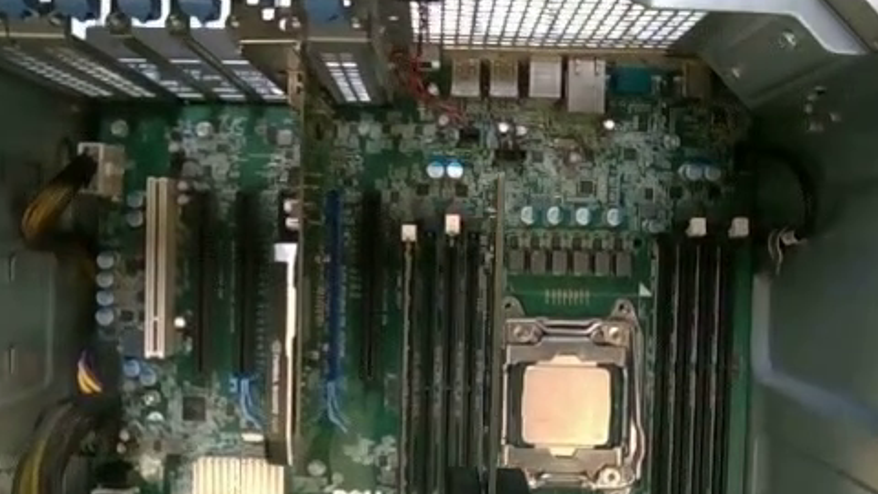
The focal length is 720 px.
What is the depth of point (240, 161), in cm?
35.3
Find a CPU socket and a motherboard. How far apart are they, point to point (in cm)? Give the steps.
CPU socket: at (571, 434), depth ~ 34.8 cm
Motherboard: at (355, 302), depth ~ 35.3 cm
Difference in the image plane ~ 12.2 cm
Depth difference = 35.3 - 34.8 = 0.5 cm
Total distance = sqrt(difference in the image plane**2 + depth difference**2) = sqrt(12.2**2 + 0.5**2) = 12.2 cm
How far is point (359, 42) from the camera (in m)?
0.244
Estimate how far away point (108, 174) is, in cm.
33.3
